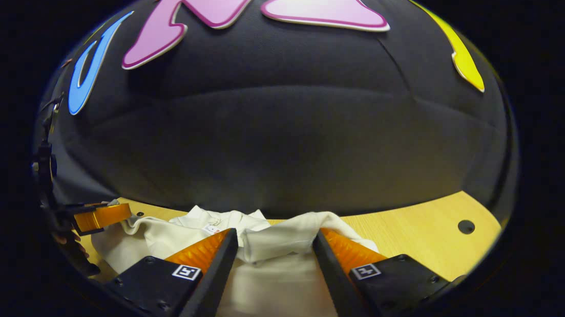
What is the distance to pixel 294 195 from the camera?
24.2cm

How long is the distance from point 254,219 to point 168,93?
0.260 meters

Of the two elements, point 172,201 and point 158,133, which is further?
point 172,201

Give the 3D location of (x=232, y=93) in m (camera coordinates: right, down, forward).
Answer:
(-0.055, -0.083, 0.166)

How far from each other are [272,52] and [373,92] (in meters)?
0.123

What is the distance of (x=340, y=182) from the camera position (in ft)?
0.733

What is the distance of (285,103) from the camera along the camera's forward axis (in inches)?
6.71

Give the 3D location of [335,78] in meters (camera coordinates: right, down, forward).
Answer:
(0.059, -0.097, 0.151)

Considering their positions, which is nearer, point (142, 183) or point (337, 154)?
point (337, 154)

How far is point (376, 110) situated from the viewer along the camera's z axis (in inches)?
6.50

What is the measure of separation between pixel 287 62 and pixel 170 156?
22.5 cm

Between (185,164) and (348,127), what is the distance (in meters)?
0.240

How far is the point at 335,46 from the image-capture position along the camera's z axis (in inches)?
5.11

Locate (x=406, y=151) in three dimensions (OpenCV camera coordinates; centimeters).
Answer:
(18.0, -1.2, 18.7)

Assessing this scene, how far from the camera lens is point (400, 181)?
21.4 cm

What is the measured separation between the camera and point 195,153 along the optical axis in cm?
21.1

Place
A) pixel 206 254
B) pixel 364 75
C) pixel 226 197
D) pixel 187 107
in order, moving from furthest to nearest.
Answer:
pixel 226 197
pixel 187 107
pixel 364 75
pixel 206 254

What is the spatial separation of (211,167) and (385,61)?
28.6 cm

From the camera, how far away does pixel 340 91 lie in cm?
15.8

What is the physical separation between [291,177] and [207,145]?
0.409 feet

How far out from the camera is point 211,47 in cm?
13.2

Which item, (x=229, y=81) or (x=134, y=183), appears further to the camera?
(x=134, y=183)

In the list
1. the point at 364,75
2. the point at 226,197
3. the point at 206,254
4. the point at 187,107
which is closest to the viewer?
the point at 206,254
